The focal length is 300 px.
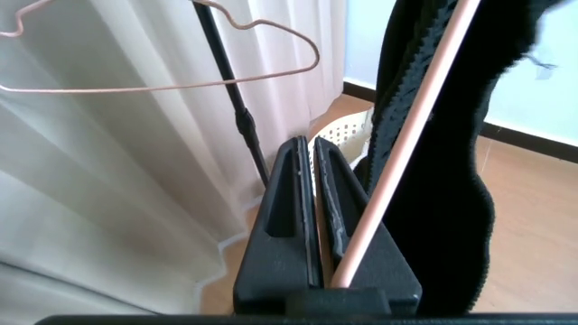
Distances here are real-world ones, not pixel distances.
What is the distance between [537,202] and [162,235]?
1437 mm

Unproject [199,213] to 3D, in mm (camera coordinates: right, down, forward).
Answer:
(-311, 180, 1045)

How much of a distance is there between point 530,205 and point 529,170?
0.614ft

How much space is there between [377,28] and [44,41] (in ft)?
4.167

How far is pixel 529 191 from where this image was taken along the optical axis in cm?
123.2

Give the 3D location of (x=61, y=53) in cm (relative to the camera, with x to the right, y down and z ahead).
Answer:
(-38.9, -18.9, 50.4)

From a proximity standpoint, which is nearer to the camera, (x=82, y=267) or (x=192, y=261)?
(x=82, y=267)

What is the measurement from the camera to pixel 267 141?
126.2cm

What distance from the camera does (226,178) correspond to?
1151 mm

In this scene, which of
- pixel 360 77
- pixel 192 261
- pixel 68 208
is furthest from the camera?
pixel 360 77

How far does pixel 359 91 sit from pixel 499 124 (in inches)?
27.36

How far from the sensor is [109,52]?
0.554 m

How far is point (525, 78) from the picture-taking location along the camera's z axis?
116.8 centimetres

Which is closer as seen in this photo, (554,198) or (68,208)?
(68,208)

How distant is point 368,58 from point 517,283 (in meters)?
1.144

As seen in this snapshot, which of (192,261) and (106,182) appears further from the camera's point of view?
(192,261)

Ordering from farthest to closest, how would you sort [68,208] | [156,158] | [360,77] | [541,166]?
[360,77]
[541,166]
[156,158]
[68,208]

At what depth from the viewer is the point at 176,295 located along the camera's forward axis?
103.8 centimetres

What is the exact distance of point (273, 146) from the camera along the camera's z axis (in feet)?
4.273

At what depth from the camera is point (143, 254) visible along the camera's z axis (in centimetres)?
86.6

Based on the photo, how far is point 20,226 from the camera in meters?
0.523

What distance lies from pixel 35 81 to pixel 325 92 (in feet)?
4.107

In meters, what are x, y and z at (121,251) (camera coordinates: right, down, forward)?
(-0.439, 0.236, 0.777)
